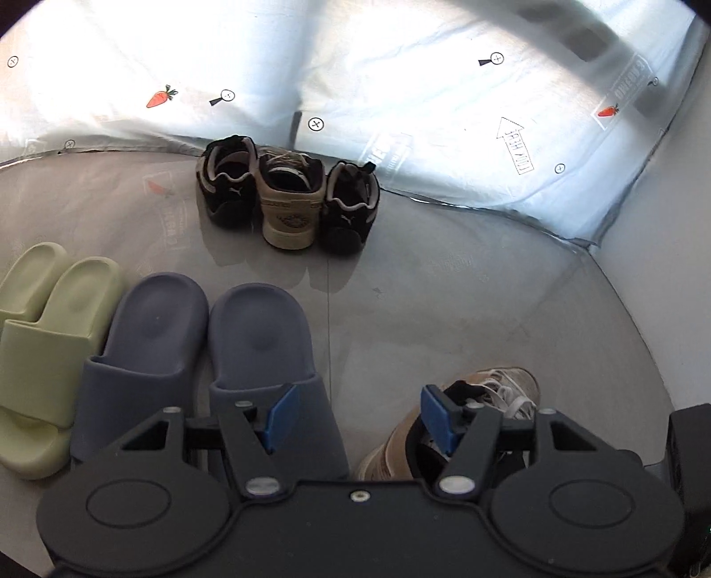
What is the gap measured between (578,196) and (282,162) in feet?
2.420

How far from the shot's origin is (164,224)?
0.407 metres

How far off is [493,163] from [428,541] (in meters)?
0.733

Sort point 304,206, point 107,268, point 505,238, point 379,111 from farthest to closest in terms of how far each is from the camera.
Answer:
point 505,238 > point 379,111 > point 304,206 > point 107,268

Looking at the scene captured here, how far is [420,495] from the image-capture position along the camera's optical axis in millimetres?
58

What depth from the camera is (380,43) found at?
442 mm

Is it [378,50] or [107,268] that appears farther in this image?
[378,50]

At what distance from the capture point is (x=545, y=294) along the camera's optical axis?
581 millimetres

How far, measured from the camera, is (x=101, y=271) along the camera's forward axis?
0.937 feet

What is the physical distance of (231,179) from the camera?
1.259 feet

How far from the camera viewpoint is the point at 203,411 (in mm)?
270

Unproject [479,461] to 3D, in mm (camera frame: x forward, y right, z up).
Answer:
(67, 27, -36)

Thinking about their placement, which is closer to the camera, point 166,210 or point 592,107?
point 166,210

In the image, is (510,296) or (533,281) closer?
(510,296)

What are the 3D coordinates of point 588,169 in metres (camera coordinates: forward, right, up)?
(0.631, 0.566, 0.346)

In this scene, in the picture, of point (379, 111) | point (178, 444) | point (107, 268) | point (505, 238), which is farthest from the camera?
point (505, 238)

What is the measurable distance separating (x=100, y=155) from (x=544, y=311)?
0.947 metres

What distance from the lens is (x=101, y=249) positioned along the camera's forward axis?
1.134 ft

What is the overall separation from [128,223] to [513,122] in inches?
28.73

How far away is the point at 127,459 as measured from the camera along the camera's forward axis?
0.191 feet

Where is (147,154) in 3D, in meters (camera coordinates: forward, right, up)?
(0.515, -0.437, 0.312)

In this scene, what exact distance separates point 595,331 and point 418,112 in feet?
1.882

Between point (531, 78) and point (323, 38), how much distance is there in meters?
0.410
